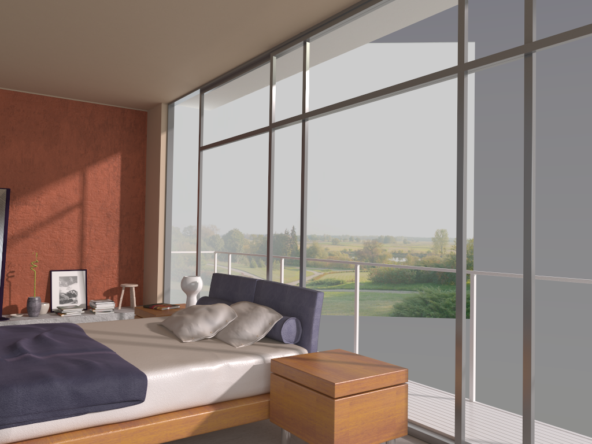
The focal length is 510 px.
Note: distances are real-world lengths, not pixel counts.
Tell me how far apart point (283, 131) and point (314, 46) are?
19.4 meters

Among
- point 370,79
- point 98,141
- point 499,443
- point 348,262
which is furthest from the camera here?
point 370,79

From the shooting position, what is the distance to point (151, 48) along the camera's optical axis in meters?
5.05

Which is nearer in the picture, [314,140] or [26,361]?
[26,361]

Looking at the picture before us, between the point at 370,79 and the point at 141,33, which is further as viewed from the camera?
the point at 370,79

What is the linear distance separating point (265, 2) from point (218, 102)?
10.4 ft

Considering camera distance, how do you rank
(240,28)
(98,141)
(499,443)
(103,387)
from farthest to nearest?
(98,141)
(240,28)
(499,443)
(103,387)

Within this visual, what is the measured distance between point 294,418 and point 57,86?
5377 mm

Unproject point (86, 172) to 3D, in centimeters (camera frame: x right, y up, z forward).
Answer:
(-291, 69, 712)

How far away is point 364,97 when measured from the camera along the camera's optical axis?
3.92m

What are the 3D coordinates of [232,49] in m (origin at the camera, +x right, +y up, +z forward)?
(-0.62, 1.70, 5.04)

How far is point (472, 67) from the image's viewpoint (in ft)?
10.3

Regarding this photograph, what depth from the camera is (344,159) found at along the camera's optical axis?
23876 millimetres

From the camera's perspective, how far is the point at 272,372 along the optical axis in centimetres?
331

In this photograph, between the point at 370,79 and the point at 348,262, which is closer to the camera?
the point at 348,262

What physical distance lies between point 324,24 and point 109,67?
2.66m

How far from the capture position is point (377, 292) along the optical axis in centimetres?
2359

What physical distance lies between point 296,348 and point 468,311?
70.6 ft

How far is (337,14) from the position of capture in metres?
4.19

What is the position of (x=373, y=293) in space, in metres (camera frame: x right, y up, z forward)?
(3.58, -3.29, 23.61)

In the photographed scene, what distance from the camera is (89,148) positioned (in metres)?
7.14

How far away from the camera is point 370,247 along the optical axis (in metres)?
23.7

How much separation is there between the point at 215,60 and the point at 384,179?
62.3 feet
